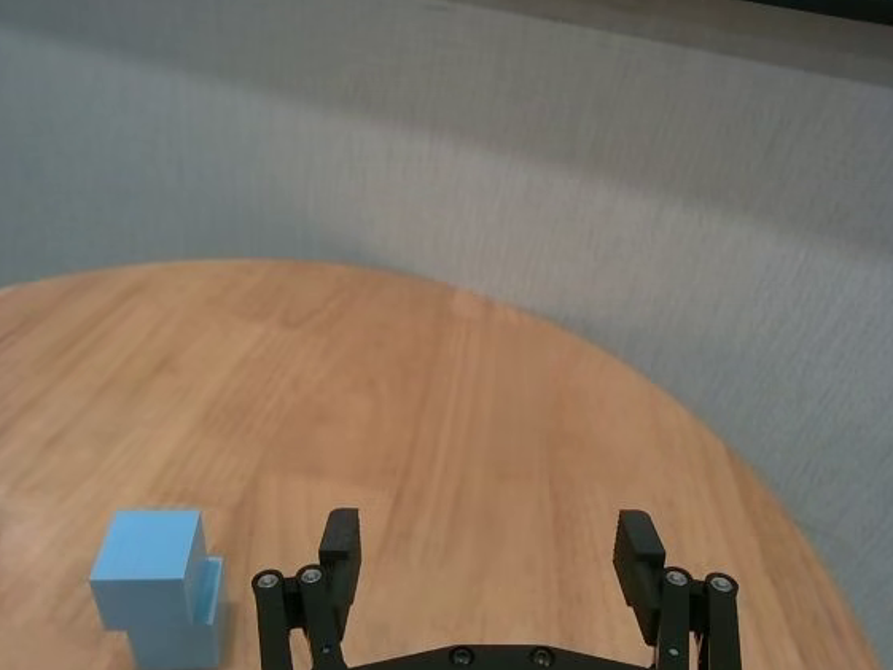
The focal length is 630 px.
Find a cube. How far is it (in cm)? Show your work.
Pixel: (148, 568)
Edge pixels: (148, 511), (148, 629)
Size in the image = 629 - 511 = 118 px
Real size ~ 4.1 cm
Depth = focal length * real size / size in the image = 630 * 4.1 / 118 = 21.9 cm
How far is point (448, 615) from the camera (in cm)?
27.7
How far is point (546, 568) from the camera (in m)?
0.304
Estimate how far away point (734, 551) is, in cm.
32.8
